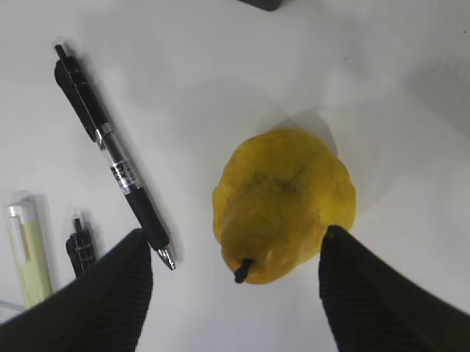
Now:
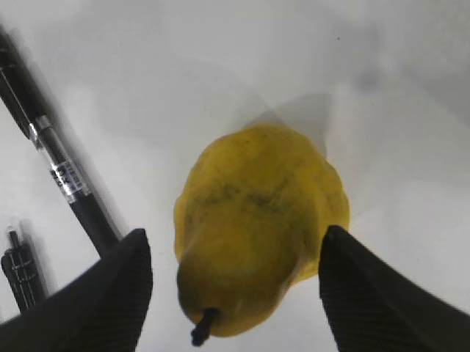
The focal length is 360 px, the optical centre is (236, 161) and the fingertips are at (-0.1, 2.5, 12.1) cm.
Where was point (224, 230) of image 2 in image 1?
[256, 204]
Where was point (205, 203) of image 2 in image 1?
[240, 186]
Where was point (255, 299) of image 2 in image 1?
[280, 252]
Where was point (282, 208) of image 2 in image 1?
[300, 189]
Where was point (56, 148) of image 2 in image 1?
[116, 149]
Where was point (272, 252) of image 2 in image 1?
[292, 221]
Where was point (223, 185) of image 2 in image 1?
[253, 173]
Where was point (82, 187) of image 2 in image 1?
[135, 181]
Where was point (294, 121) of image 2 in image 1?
[310, 126]
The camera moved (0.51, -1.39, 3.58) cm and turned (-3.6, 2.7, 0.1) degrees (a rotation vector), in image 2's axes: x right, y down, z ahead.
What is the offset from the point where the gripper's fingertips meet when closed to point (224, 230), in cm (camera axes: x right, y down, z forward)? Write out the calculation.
Same point in image 1: (256, 204)
Lens distortion: small
Without the rotation = (256, 204) rotated by (3.6, -2.7, -0.1) degrees = (239, 181)
Shift in y = 181 - 230 = -49 px
Pixels from centre = 181 - 161 = 20 px
Depth = (focal length * move down - pixels from centre * move ahead) / shift = (360 * (-1.39) - 20 * 3.58) / (-49) = (-500.4 - 71.6) / (-49) = -572 / (-49) = 11.7 cm
Right of the camera = (x - centre x) * depth / focal length = (224 - 236) * 11.7 / 360 = -0.4 cm
Down from the camera = (y - centre y) * depth / focal length = (230 - 161) * 11.7 / 360 = 2.2 cm
Offset = (right, down, depth) - fingertips = (-0.4, 2.2, 11.7) - (-0.1, 2.5, 12.1) = (-0.3, -0.3, -0.4) cm
Would closing now pinch that exact spot? yes
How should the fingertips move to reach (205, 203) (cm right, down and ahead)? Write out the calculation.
Same point in image 1: (240, 186)
Lens distortion: small
Without the rotation = (240, 186) rotated by (3.6, -2.7, -0.1) degrees = (223, 163)
Shift in y = 163 - 203 = -40 px
Pixels from centre = 163 - 161 = 2 px
Depth = (focal length * move down - pixels from centre * move ahead) / shift = (360 * (-1.39) - 2 * 3.58) / (-40) = (-500.4 - 7.16) / (-40) = -507.56 / (-40) = 12.7 cm
Right of the camera = (x - centre x) * depth / focal length = (205 - 236) * 12.7 / 360 = -1.1 cm
Down from the camera = (y - centre y) * depth / focal length = (203 - 161) * 12.7 / 360 = 1.5 cm
Offset = (right, down, depth) - fingertips = (-1.1, 1.5, 12.7) - (-0.1, 2.5, 12.1) = (-1.0, -1.0, 0.6) cm
Would closing now pinch that exact spot? maybe
